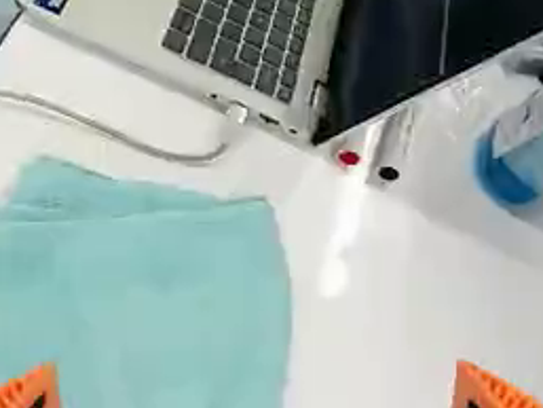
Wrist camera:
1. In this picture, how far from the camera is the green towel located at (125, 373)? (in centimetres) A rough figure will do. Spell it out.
Twenty-five centimetres
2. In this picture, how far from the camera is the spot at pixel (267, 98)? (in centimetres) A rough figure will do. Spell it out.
Thirty-nine centimetres
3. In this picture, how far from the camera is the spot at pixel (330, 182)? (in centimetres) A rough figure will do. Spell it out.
Thirty-nine centimetres
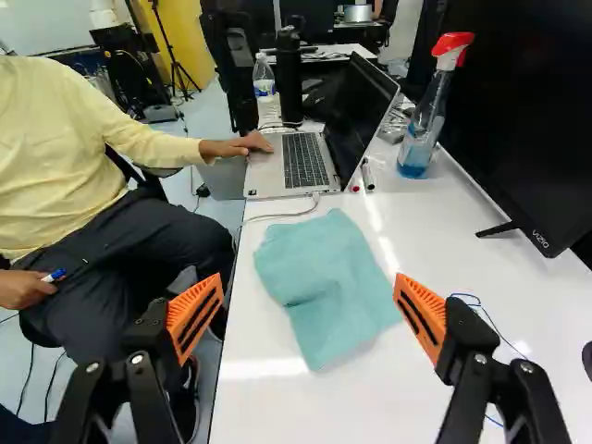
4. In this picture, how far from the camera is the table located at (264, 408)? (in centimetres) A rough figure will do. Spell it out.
Twenty-five centimetres
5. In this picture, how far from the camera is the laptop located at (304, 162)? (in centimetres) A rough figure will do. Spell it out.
Fifty-eight centimetres
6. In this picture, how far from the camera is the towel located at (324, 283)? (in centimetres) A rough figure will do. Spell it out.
Thirty-one centimetres
